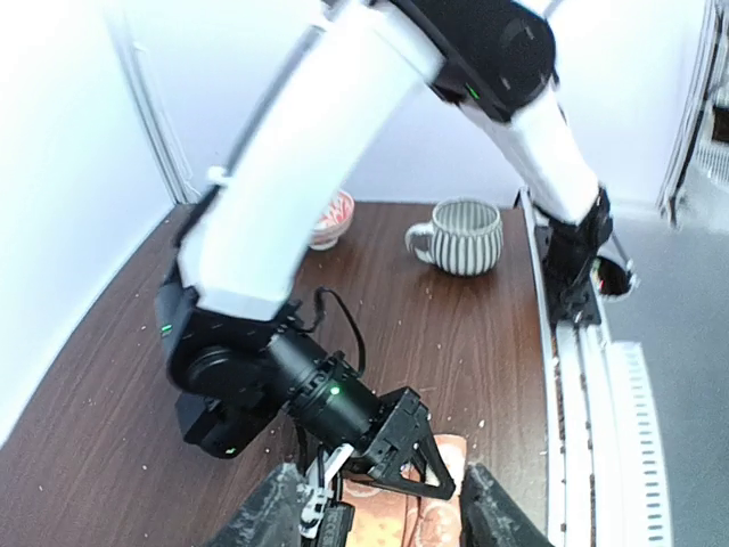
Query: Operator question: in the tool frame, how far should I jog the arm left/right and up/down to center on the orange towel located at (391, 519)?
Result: 1.2 centimetres to the right; 21.6 centimetres down
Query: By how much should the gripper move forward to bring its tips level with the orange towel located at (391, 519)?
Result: ~11.7 centimetres
